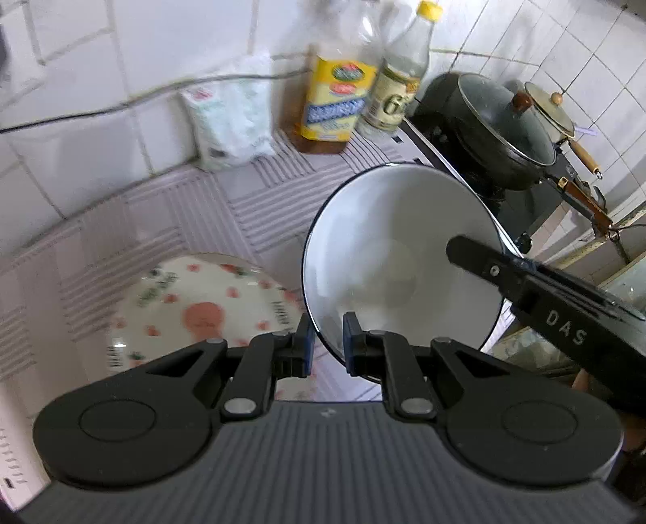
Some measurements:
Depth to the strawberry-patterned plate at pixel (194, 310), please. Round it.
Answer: about 28 cm
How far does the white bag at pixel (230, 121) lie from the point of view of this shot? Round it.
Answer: about 32 cm
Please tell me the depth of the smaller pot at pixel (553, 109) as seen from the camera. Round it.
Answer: about 60 cm
